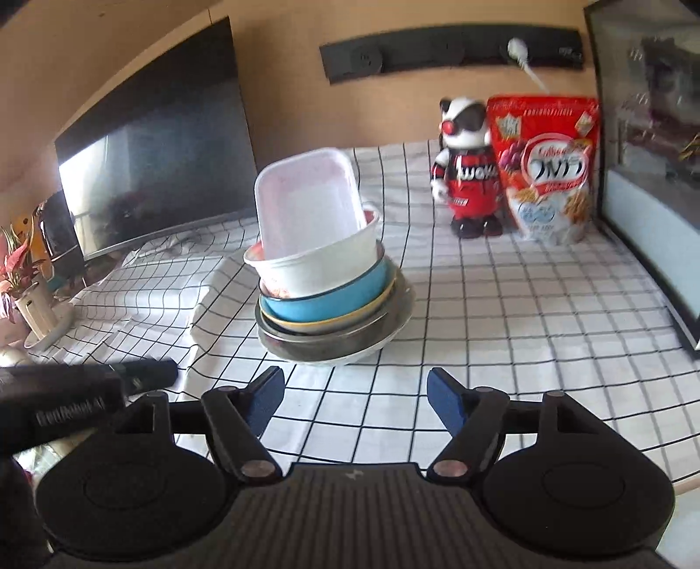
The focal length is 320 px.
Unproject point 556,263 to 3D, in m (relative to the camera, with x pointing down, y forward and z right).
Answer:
(-0.047, 0.431, 0.310)

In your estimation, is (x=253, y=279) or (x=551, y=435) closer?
(x=551, y=435)

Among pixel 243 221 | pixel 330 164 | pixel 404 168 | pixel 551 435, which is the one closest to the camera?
pixel 551 435

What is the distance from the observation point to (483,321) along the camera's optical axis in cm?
36.7

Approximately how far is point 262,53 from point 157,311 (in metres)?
0.565

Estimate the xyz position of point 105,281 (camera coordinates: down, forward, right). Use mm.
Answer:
(-32, 663, -642)

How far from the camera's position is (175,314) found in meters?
0.515

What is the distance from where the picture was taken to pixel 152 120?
1.782 ft

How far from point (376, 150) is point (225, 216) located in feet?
1.091

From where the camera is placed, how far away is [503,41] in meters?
0.399

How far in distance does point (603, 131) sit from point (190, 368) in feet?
2.441

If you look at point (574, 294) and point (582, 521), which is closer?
point (582, 521)

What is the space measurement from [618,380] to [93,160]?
115.1 cm

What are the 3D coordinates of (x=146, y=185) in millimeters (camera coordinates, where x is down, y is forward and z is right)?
(-256, 629, -492)

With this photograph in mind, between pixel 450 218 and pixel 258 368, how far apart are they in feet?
1.433

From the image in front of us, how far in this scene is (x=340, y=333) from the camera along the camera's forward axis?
30.3cm

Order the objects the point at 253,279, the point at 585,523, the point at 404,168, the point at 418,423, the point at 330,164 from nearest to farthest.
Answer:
1. the point at 585,523
2. the point at 418,423
3. the point at 330,164
4. the point at 253,279
5. the point at 404,168

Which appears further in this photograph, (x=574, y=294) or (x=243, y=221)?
(x=243, y=221)

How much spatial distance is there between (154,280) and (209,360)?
0.308m

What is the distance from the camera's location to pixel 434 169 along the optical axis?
0.497 metres

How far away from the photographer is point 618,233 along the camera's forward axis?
0.404 meters

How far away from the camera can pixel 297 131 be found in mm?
613

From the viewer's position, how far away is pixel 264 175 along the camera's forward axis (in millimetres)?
360
